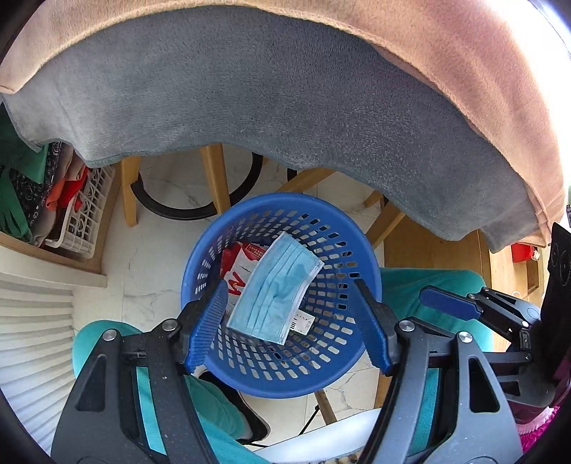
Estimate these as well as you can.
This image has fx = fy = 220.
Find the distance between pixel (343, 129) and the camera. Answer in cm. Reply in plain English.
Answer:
From the lens, pixel (343, 129) is about 14.9 cm away.
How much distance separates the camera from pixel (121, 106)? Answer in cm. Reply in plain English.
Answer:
Measured from the camera, pixel (121, 106) is 11.0 cm away.
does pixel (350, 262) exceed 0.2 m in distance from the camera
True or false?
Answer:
true
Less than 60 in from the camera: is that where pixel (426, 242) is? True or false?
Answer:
true
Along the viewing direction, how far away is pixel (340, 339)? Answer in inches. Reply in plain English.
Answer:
The depth of pixel (340, 339) is 11.3 in.
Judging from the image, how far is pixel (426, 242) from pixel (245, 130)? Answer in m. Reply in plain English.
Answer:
Between pixel (426, 242) and pixel (245, 130), the distance is 0.670 m.
